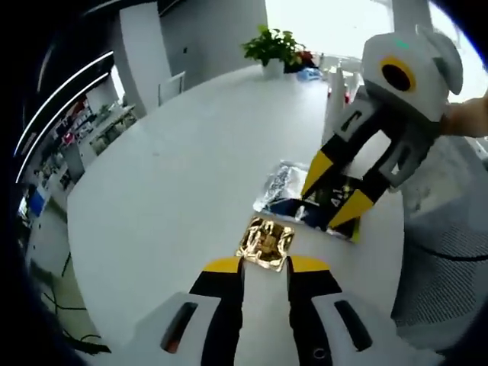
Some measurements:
the small gold packet at (264, 242) grasp width:
6.0 cm
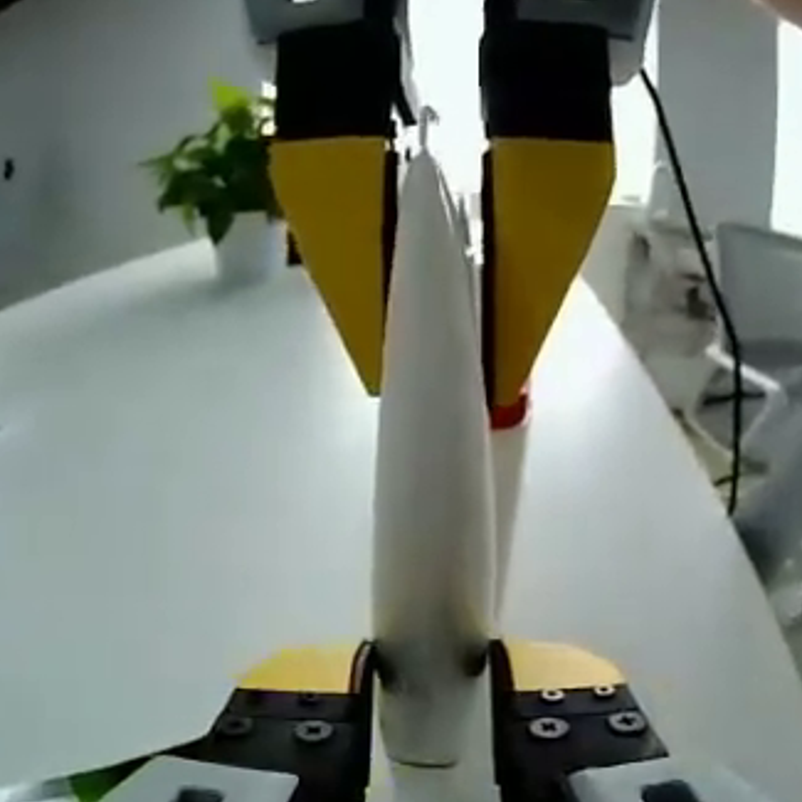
the slim white tube at (430, 477) grasp width:
1.9 cm
